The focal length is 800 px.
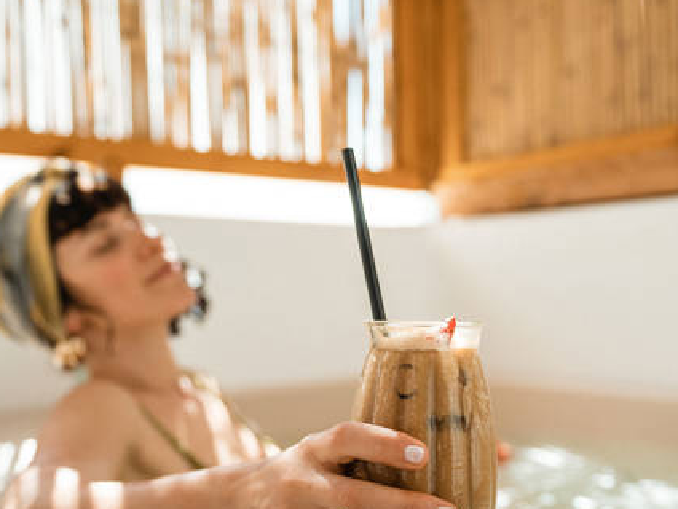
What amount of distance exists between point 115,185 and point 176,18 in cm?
161

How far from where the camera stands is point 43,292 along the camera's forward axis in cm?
133

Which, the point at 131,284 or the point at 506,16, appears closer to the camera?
the point at 131,284

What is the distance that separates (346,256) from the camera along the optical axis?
112 inches

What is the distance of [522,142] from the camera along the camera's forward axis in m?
3.22

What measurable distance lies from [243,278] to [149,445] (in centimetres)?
146

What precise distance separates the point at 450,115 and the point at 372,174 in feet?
1.48

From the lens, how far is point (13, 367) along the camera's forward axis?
2119 mm

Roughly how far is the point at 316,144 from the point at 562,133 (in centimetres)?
97

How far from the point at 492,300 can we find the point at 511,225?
294mm

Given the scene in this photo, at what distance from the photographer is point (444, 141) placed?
11.6ft

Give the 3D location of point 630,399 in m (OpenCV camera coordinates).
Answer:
(0.83, 0.41, 2.20)

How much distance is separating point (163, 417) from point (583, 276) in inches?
70.8

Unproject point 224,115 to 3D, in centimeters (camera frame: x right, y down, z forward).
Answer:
(-41, -50, 298)

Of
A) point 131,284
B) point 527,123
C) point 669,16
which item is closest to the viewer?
point 131,284

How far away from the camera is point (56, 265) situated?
52.7 inches

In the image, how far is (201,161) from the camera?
2886 mm

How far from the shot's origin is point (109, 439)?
106 cm

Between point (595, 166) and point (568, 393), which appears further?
point (595, 166)

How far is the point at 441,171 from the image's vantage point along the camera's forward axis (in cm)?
356

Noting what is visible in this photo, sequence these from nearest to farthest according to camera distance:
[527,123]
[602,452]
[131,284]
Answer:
[131,284]
[602,452]
[527,123]

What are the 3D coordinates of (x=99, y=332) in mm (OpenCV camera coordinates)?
(-399, 132, 1371)

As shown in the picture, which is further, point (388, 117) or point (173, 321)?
point (388, 117)
